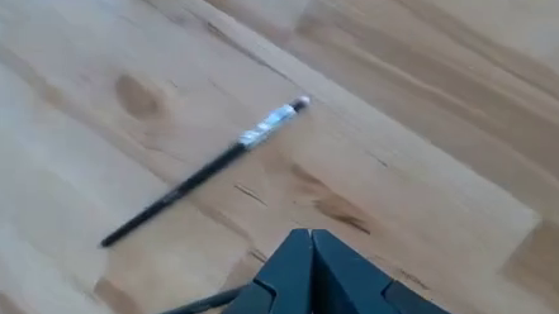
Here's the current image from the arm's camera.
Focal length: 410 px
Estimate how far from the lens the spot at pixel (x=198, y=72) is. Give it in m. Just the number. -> 0.221
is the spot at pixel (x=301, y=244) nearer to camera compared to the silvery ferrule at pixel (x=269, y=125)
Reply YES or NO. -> YES.
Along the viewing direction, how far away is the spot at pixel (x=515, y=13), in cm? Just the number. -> 18.1
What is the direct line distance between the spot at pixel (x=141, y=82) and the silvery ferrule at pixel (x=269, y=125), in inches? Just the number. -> 3.1
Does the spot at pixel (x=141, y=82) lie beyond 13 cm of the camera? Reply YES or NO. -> YES.
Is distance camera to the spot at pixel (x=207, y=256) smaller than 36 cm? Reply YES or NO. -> YES.
